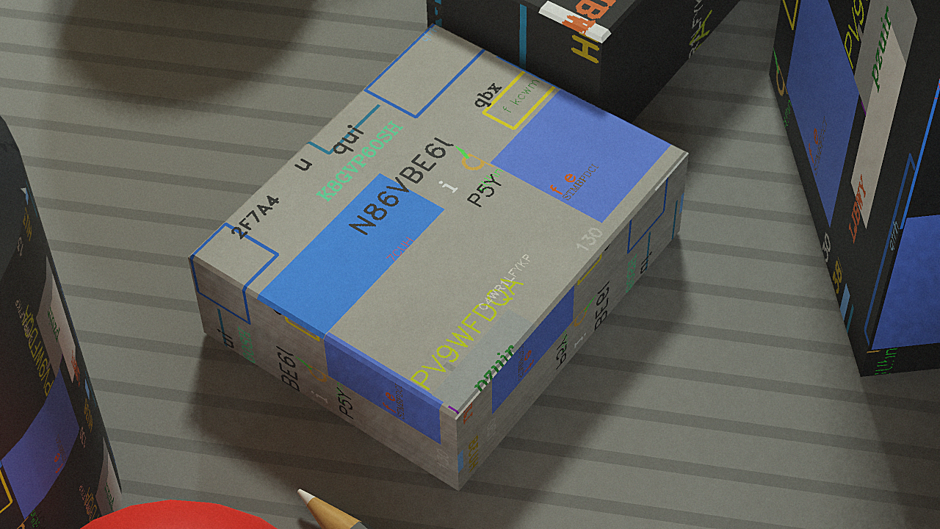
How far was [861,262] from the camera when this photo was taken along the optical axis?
1.252 ft

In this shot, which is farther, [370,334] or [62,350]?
[370,334]

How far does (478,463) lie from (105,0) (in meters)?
0.169

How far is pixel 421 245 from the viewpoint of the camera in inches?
14.97

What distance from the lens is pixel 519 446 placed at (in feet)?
1.255

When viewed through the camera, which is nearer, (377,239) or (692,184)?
(377,239)

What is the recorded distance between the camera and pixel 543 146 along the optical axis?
0.397 m

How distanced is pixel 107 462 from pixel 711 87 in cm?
17.7

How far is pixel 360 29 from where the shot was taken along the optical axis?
45.9 centimetres

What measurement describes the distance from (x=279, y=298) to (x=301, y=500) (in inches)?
1.63

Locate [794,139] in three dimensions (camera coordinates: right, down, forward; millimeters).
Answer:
(75, -29, 427)

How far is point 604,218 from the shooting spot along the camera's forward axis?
38.4cm

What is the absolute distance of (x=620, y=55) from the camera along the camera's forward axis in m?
0.410

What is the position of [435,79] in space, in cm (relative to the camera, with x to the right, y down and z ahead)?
(-0.8, -4.1, 40.9)

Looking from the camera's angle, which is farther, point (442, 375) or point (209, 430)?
point (209, 430)

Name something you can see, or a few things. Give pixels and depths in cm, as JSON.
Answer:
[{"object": "box", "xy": [440, 250], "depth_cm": 37.9}]

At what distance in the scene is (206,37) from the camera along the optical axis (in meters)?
0.458

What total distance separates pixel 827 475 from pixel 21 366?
0.168m
